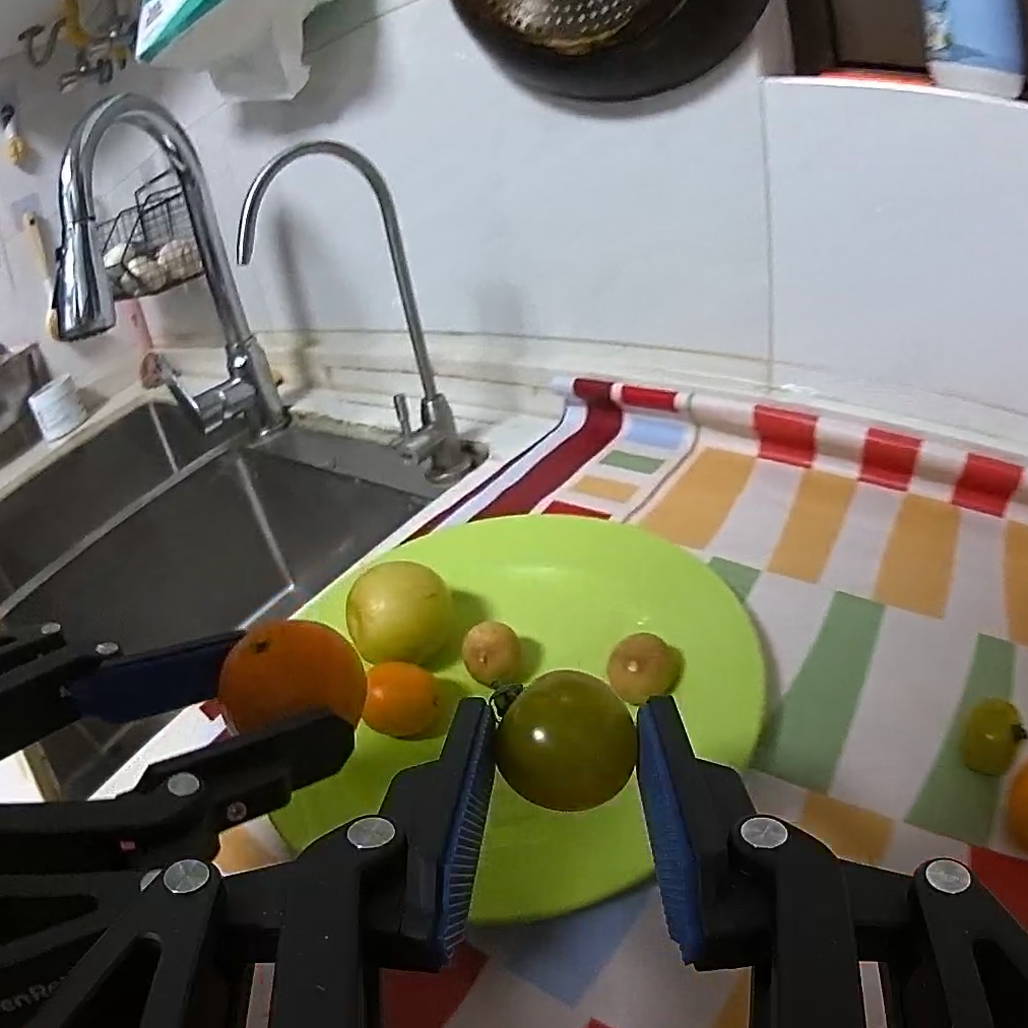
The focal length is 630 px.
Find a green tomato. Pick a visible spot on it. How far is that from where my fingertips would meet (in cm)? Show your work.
Where the fingertips would meet: pixel (569, 718), depth ≈ 12.9 cm
Green tomato: pixel (564, 747), depth ≈ 11.1 cm
Ahead = object depth - fingertip depth = 11.1 - 12.9 = -1.8 cm
Right of the fingertips ≈ -0.1 cm
Down from the fingertips ≈ 0.1 cm
Straight-line distance = √(ahead² + right² + down²) = √((-1.8)² + (-0.1)² + 0.1²) = 1.8 cm
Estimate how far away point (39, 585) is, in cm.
44.4
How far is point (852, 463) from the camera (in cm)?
36.6
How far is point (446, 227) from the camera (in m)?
0.457
